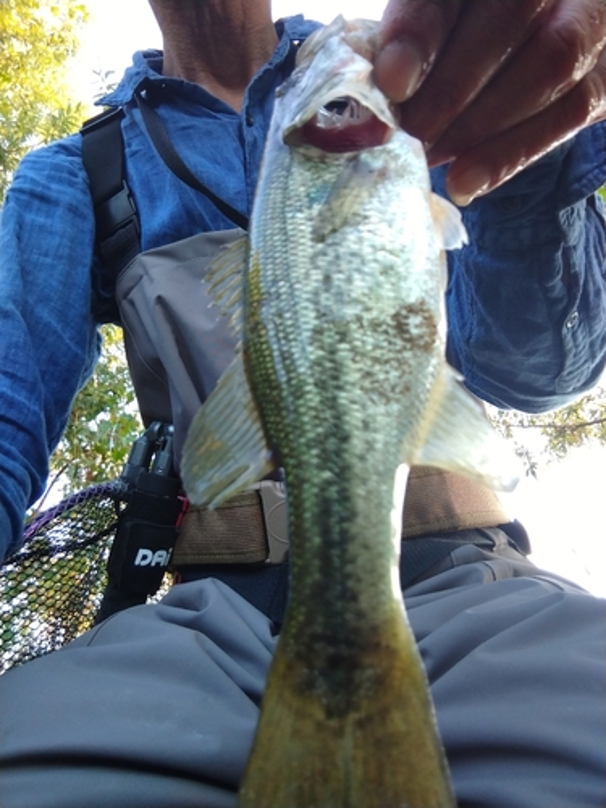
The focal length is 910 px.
Find out if the belt buckle at x=275, y=519 is farther than 50 cm from the camera

Yes.

Need to know how much deeper the spot at x=162, y=290 is than the spot at x=390, y=65.

23.8 cm.

What distance separates the spot at x=375, y=370 from the camera?

50.1 cm.

Camera distance of the spot at x=419, y=37?

53.9 cm.

